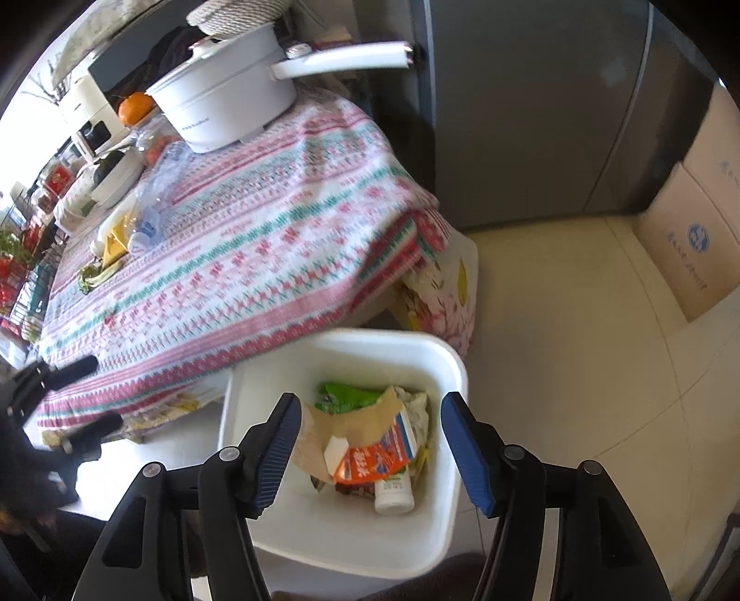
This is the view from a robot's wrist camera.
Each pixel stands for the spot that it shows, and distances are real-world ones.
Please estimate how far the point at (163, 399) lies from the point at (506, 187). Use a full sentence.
The distance of the point at (163, 399) from the point at (506, 187) is about 24.4 inches.
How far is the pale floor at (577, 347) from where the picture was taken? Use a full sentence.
Judging by eye, the pale floor at (577, 347) is 18.1 inches from the camera.
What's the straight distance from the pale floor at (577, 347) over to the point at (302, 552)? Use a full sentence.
distance from the pale floor at (577, 347) to the point at (302, 552) is roughly 22.3 inches
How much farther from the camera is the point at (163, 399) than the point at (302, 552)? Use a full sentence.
From the camera, the point at (163, 399) is more distant than the point at (302, 552) by 2.4 inches.
